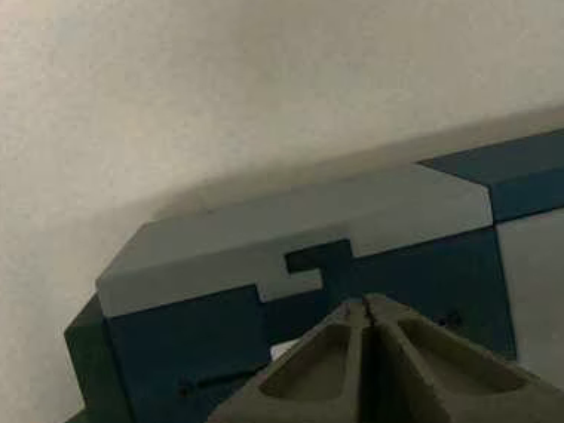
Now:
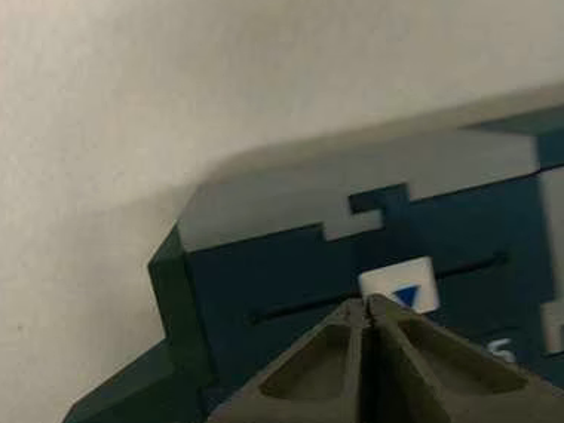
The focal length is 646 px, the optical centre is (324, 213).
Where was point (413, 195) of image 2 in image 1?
[356, 252]
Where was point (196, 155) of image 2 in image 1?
[141, 192]
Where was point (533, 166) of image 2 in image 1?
[488, 219]
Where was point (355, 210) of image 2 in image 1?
[291, 269]
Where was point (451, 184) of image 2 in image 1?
[399, 240]
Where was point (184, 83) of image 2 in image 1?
[127, 116]
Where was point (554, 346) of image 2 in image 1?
hidden
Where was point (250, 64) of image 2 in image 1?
[197, 95]
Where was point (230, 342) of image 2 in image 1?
[158, 414]
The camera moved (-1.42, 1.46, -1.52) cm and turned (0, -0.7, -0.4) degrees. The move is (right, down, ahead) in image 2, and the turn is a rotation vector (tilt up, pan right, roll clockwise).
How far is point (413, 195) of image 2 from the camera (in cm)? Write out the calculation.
In image 1: (356, 252)
Lens distortion: small
Corrected for the turn = (356, 252) rotated by (0, 0.7, 0.4) degrees = (364, 252)
Disparity in y = 252 - 195 = 57 px
Pixels from centre = 252 - 213 = 39 px
Depth = (focal length * move down - pixels from centre * move ahead) / disparity = (646 * 1.46 - 39 * (-1.52)) / 57 = (943.16 - (-59.28)) / 57 = 1002.44 / 57 = 17.6 cm
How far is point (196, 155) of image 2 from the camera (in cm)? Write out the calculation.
In image 1: (141, 192)
Lens distortion: small
Corrected for the turn = (141, 192) rotated by (0, 0.7, 0.4) degrees = (150, 191)
Disparity in x = 150 - 196 = -46 px
Pixels from centre = 150 - 324 = -174 px
Depth = (focal length * move right - pixels from centre * move ahead) / disparity = (646 * (-1.42) - (-174) * (-1.52)) / (-46) = (-917.32 - 264.48) / (-46) = -1181.8 / (-46) = 25.7 cm
